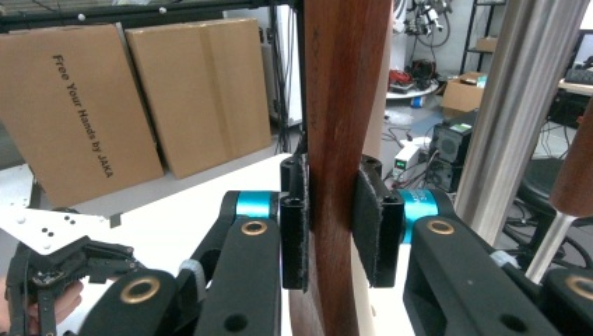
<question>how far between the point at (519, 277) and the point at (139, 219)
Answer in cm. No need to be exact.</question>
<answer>Around 68 cm, point to point.</answer>
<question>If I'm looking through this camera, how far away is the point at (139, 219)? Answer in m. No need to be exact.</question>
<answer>Around 0.62 m.</answer>
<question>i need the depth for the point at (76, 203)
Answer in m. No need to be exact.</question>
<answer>Around 1.82 m.</answer>
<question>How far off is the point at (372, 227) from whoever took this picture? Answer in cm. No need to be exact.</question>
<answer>Looks like 8 cm.</answer>
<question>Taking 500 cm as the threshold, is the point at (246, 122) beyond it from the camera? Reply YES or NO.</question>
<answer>NO</answer>
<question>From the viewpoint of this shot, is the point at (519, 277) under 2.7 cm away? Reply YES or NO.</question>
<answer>NO</answer>
